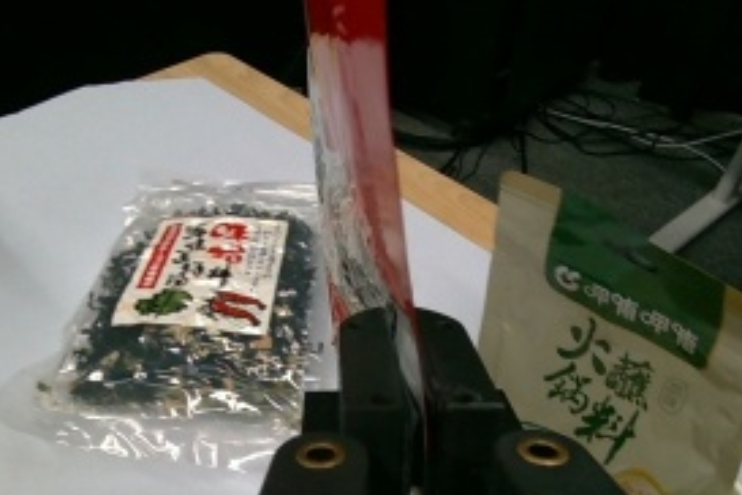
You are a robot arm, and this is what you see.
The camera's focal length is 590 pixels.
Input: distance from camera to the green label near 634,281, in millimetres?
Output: Close to 222 millimetres.
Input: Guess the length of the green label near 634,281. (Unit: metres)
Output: Best guess, 0.070 metres.
